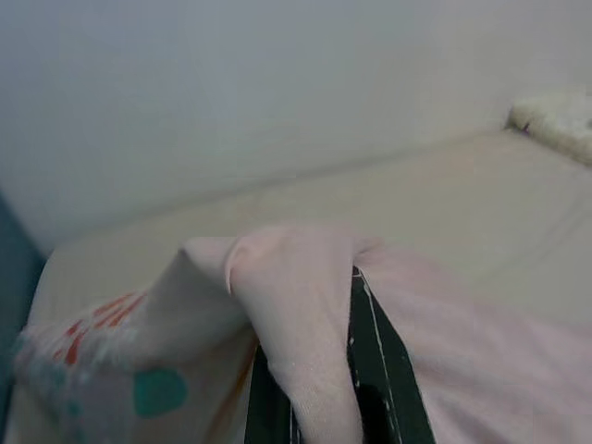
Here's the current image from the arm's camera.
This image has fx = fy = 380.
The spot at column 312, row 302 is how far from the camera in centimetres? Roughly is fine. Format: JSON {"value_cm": 7}
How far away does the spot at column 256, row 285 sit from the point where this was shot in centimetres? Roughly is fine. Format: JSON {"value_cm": 8}
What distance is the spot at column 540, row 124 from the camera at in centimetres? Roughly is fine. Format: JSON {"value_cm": 101}
